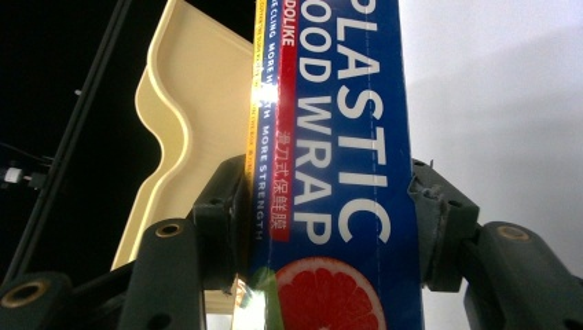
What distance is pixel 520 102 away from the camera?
0.596ft

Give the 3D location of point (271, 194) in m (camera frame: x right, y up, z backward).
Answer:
(-0.004, -0.007, -0.069)

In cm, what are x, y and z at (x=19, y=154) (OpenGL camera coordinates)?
(-83.0, 3.1, -90.9)

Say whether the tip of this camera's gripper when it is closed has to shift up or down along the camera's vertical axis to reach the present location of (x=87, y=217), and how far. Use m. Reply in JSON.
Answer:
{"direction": "down", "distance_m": 0.172}

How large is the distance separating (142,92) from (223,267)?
46.0 cm

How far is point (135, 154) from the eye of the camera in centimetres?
108.4

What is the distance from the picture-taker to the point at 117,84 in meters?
1.052

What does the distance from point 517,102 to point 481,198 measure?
0.208ft

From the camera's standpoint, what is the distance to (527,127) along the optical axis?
0.175 metres

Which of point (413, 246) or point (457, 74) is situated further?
point (457, 74)

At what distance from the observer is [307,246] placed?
0.066 m

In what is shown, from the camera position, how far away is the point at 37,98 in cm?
93.4

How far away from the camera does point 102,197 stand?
40.21 inches

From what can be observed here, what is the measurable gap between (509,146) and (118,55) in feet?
3.956

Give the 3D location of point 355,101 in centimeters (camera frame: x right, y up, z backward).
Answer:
(1.7, 1.7, -7.8)

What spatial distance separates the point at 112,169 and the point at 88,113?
0.202 meters

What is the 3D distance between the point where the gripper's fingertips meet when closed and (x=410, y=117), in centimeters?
17.4

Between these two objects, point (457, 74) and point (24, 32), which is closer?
point (457, 74)

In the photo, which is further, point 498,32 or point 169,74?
point 169,74

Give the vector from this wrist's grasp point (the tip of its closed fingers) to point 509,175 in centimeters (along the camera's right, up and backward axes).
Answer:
(12.0, 0.0, -6.2)

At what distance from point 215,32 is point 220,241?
1.108 ft

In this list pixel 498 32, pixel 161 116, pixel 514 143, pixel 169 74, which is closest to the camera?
pixel 514 143

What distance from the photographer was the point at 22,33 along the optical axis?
0.915m

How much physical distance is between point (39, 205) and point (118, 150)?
0.917ft

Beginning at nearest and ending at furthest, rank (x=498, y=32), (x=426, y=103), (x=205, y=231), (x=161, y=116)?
(x=205, y=231) < (x=498, y=32) < (x=426, y=103) < (x=161, y=116)

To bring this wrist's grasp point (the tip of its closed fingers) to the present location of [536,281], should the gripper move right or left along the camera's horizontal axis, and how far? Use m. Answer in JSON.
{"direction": "right", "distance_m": 0.033}

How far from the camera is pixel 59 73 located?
3.164 feet
